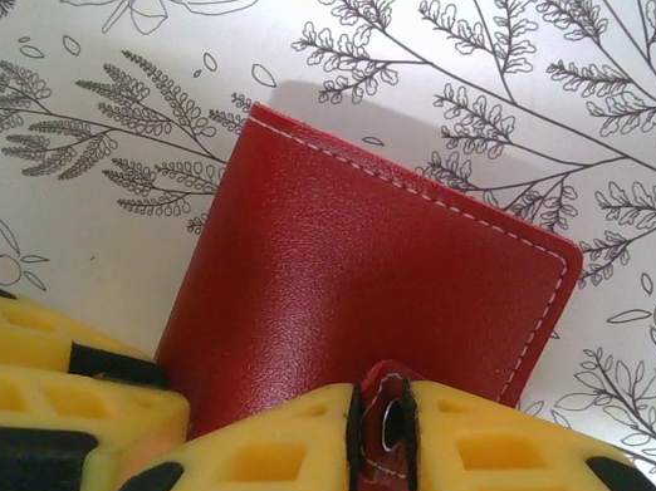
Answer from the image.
wrist view, how much up or down to line the jaws with the red wallet (millimetres)?
=> Move 23 mm up.
In gripper-forward terms, how far away is the red wallet from the tips (millimetres)?
=> 14 mm more.
By how much, and which way, is the red wallet off to the side of the gripper (millimetres)?
=> Maybe 8 mm left.
